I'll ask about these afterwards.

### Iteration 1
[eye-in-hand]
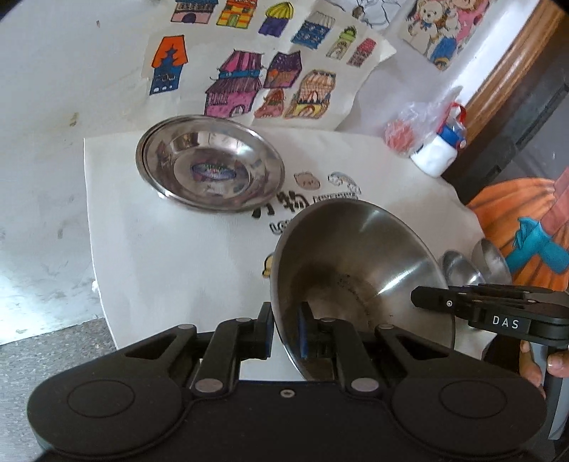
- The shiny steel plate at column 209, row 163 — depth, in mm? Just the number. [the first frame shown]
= 288

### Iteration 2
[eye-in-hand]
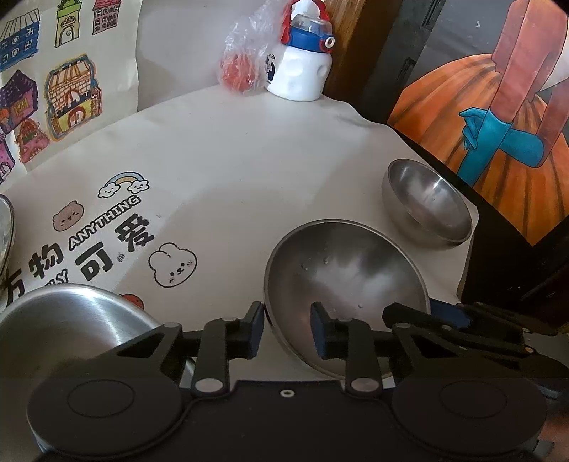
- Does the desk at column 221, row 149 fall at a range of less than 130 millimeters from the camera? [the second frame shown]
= no
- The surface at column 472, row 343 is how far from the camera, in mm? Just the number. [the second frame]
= 115
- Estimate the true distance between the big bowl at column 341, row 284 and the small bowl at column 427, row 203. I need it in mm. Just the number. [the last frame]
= 187
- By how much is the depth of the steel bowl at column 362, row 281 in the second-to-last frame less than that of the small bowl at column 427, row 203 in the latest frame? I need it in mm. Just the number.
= 77
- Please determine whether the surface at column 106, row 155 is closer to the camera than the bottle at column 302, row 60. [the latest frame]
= yes
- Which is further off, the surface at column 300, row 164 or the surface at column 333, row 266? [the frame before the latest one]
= surface at column 300, row 164
